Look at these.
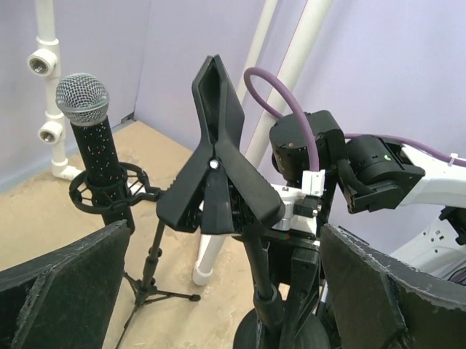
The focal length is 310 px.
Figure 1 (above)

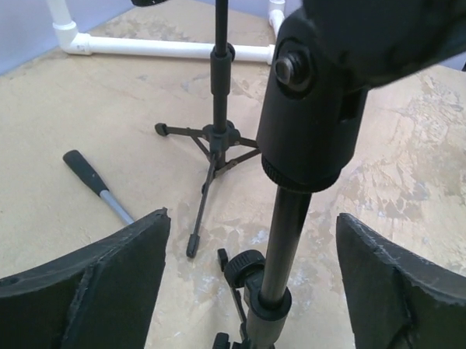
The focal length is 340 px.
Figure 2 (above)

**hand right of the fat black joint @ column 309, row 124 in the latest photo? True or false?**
false

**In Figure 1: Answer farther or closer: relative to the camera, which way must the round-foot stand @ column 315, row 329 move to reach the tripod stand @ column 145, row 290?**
farther

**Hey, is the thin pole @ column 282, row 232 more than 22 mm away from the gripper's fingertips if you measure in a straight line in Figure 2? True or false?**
true

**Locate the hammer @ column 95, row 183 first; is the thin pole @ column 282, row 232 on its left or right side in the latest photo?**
right

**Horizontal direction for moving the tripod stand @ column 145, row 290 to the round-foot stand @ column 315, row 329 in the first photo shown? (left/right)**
right

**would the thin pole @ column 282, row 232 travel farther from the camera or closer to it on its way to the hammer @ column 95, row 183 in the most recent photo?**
farther

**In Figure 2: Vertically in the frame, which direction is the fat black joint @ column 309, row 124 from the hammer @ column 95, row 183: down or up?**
up

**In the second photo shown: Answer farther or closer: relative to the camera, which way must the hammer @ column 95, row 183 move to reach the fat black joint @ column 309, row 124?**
closer

